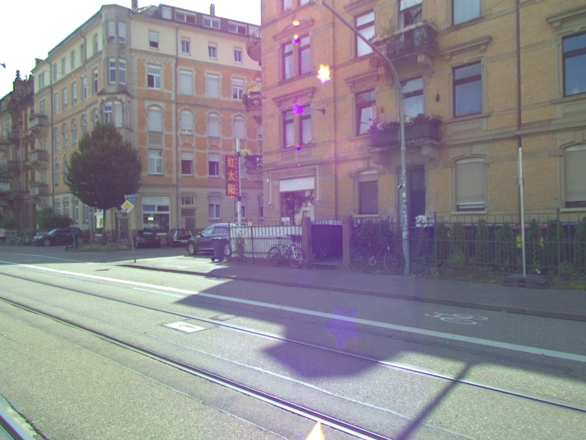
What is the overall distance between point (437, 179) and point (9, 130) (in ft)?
199

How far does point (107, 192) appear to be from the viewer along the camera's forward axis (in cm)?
3019

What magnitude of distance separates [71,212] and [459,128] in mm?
38960

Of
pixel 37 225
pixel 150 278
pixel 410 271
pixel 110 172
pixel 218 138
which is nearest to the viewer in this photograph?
pixel 410 271

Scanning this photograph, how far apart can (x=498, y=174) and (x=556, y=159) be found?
6.26 ft

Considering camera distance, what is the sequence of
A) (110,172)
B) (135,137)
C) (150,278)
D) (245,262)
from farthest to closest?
(135,137)
(110,172)
(245,262)
(150,278)

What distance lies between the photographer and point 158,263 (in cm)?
1678

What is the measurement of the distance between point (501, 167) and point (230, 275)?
34.7 feet

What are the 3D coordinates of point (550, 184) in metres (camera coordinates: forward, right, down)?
(14.07, 8.79, -1.18)

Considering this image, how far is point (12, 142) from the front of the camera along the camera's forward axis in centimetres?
5307

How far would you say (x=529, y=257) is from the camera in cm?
965

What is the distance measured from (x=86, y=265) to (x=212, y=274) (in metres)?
7.77

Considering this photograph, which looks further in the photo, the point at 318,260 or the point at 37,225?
the point at 37,225

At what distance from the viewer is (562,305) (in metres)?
7.08

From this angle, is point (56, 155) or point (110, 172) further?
point (56, 155)

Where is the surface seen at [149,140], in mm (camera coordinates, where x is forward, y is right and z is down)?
(37371, -12940, -6925)

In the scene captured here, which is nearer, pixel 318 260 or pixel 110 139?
pixel 318 260

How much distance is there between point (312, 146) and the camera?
2091cm

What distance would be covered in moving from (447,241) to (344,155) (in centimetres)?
981

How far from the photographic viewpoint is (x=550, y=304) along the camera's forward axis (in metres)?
7.34

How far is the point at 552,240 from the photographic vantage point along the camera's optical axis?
30.4ft

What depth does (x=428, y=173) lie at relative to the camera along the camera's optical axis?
20.7m

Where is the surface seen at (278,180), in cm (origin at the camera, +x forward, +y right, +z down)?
(2255, -80, -207)
